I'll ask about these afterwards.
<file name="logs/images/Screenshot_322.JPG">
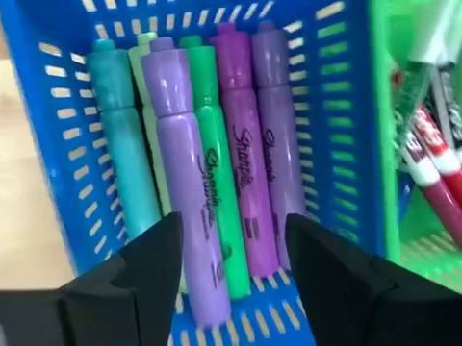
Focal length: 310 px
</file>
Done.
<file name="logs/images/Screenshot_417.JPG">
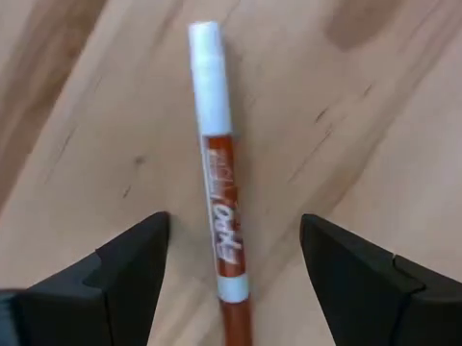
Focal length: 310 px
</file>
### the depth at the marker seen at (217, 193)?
9.8 cm.

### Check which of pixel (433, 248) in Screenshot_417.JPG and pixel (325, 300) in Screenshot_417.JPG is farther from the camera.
Pixel (433, 248) in Screenshot_417.JPG.

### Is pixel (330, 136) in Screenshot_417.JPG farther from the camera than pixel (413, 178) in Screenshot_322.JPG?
No.

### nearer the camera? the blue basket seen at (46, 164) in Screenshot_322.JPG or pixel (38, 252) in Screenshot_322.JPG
The blue basket seen at (46, 164) in Screenshot_322.JPG.

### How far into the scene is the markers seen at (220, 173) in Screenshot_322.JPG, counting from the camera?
14.0 cm.

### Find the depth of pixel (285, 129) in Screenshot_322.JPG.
14.9 cm.

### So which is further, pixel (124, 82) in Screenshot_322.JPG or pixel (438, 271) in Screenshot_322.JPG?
Pixel (438, 271) in Screenshot_322.JPG.

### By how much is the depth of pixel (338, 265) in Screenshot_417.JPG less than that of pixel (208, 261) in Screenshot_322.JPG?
4.9 cm.

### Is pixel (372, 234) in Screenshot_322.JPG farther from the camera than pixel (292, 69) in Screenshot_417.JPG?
Yes.

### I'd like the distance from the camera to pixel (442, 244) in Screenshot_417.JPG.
12.9 cm.

